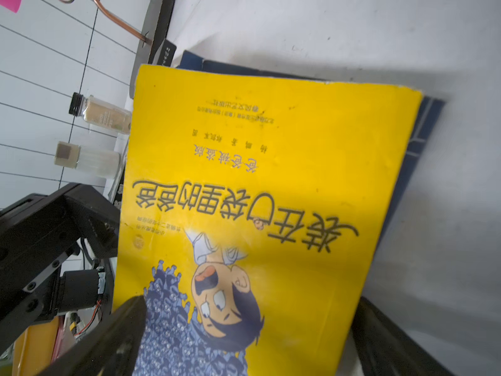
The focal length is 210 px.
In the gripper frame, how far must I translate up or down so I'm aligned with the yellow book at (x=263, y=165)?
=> up: 54 millimeters
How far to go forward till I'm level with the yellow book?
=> about 27 millimeters
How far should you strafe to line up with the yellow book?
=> right: 6 millimeters
